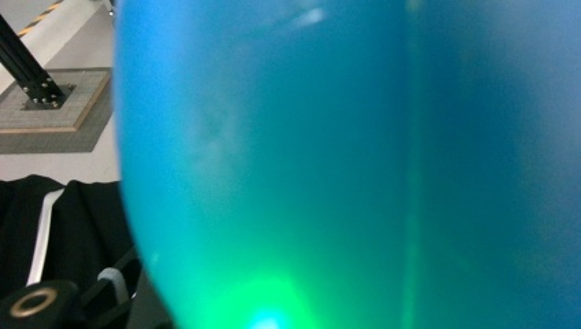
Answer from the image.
Less than 4.3 m between the lens and the spot at (x=33, y=14)? Reply YES or NO.
YES
Which one is more in the foreground, the spot at (x=43, y=247) or the spot at (x=96, y=115)?
The spot at (x=43, y=247)
Report the point-to-point distance between the spot at (x=17, y=251) and the spot at (x=96, y=115). Give it in m. A rough figure will do.
1.4 m
What is the depth value of the spot at (x=18, y=19)? Give it in m. A rough figure will do.
2.0 m
